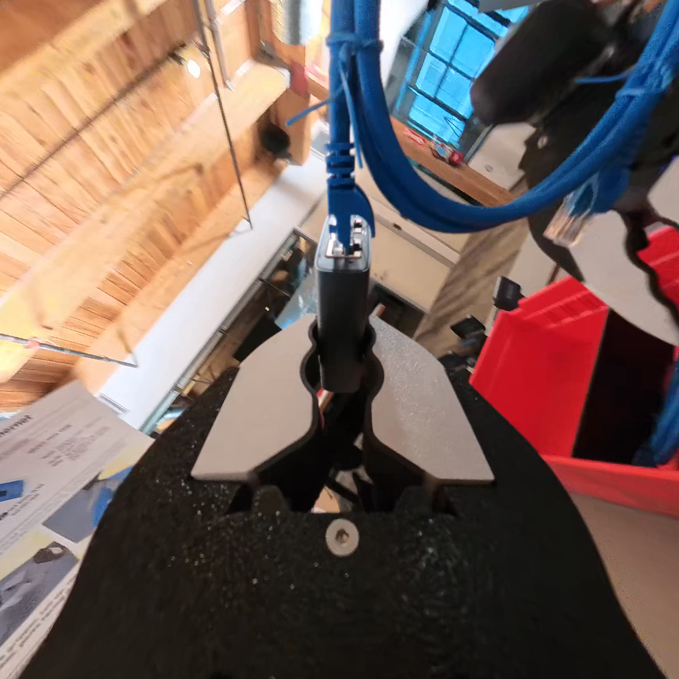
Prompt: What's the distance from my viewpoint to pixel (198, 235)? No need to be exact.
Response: roughly 3.94 m

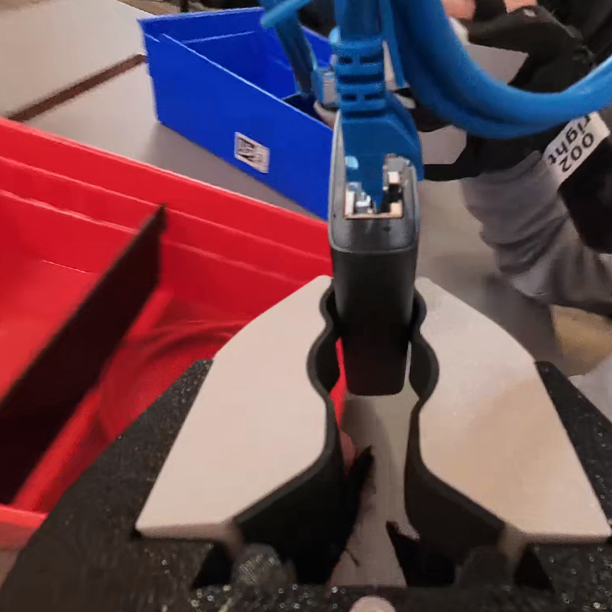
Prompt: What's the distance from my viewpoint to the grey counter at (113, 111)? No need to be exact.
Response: roughly 0.56 m

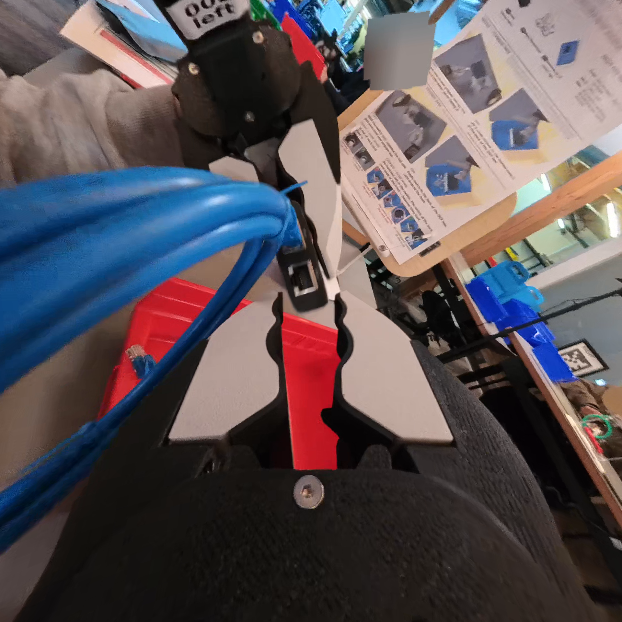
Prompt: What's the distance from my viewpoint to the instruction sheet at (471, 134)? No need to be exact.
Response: roughly 0.44 m

